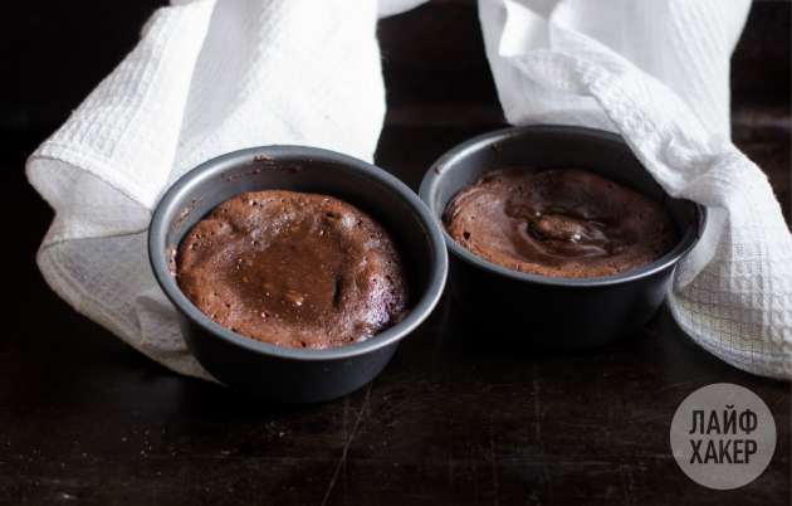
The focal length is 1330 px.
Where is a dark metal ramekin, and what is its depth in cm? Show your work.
Location: (309, 179)
Opposite edges: (148, 244), (443, 287)
Apparent size = sqrt((443 - 148)**2 + (287 - 244)**2) = 298 px
Actual size ~ 10.3 cm
Distance = focal length * actual size / apparent size = 1330 * 10.3 / 298 = 46.0 cm
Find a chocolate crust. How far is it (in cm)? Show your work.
Location: (293, 271)
Opposite edges: (177, 253), (406, 288)
Apparent size = sqrt((406 - 177)**2 + (288 - 253)**2) = 232 px
Actual size ~ 8.0 cm
Distance = focal length * actual size / apparent size = 1330 * 8.0 / 232 = 45.9 cm
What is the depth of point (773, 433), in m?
0.460
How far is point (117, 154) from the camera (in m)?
0.459
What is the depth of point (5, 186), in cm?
54.4
